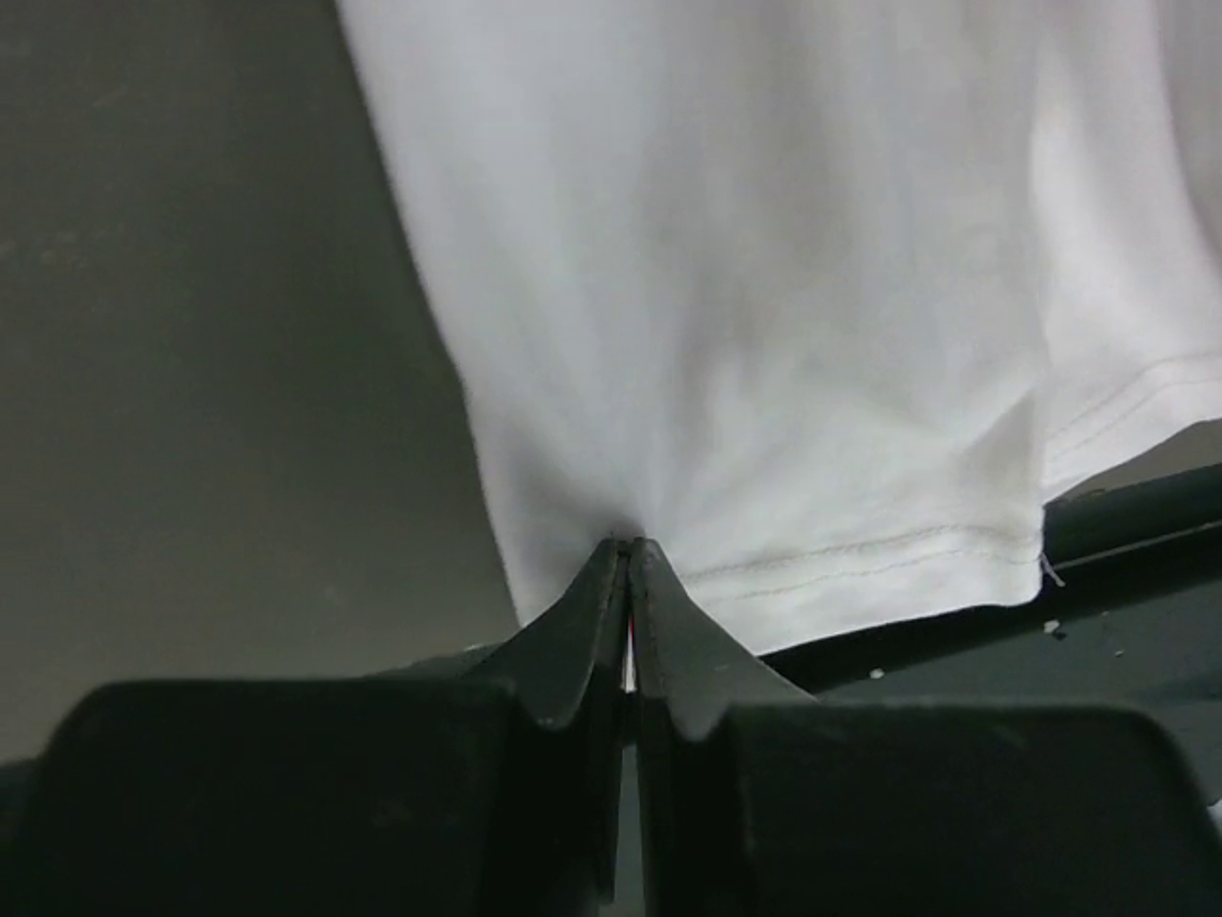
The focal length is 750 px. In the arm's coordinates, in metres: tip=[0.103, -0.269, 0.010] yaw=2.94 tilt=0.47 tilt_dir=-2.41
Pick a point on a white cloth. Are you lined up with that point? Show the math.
White cloth: at (808, 285)
Going straight down, the gripper lands at: (621, 547)
Offset right in the picture ≈ 0.035 m
Offset up in the picture ≈ 0.051 m
Picture right, in the arm's axes = (cos(yaw), sin(yaw)) = (cos(2.94), sin(2.94)) = (-0.980, 0.200)
Picture up, in the arm's axes = (-sin(yaw), cos(yaw)) = (-0.200, -0.980)
Move = offset right × picture right + offset up × picture up = 0.035 × (-0.980, 0.200) + 0.051 × (-0.200, -0.980) = (-0.045, -0.043) m
Goal = tip + move = (0.103, -0.269) + (-0.045, -0.043) = (0.058, -0.312) m
Distance to move = √((-0.045)² + (-0.043)²) = 0.062 m
Lined up (within 0.02 m)? 0.062 ≥ 0.02, so no
